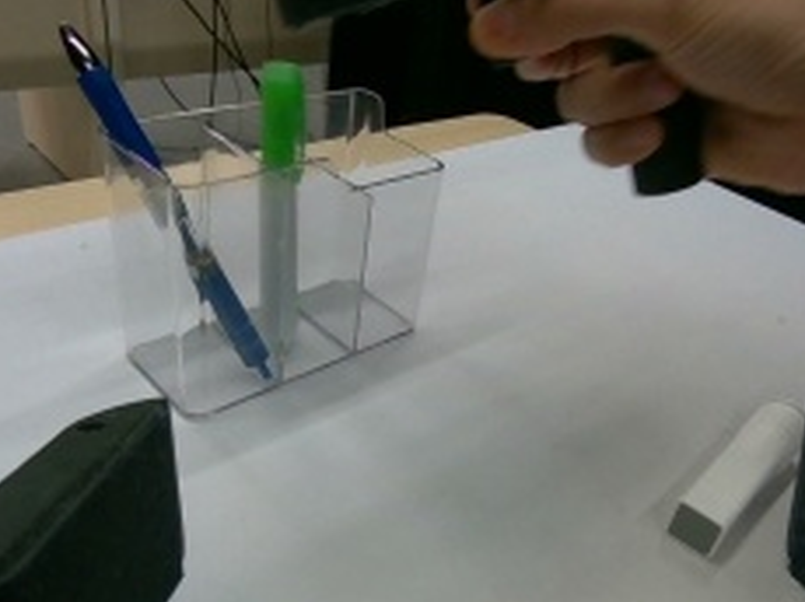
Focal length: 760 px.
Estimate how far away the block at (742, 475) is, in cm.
28.4
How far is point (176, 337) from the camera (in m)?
0.284
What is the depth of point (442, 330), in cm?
38.3
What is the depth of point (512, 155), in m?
0.601
